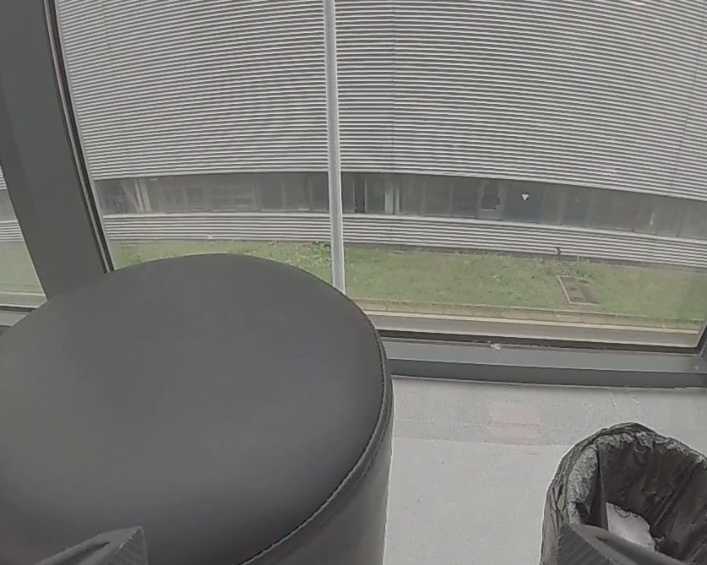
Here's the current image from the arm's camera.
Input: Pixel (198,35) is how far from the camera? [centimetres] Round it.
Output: 70
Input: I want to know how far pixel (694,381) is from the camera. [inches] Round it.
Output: 32
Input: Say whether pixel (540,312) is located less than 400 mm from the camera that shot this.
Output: no
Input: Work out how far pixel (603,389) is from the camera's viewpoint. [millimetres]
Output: 847
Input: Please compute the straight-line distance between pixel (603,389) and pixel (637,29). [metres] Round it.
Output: 0.70
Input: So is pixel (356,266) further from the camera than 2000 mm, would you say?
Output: no
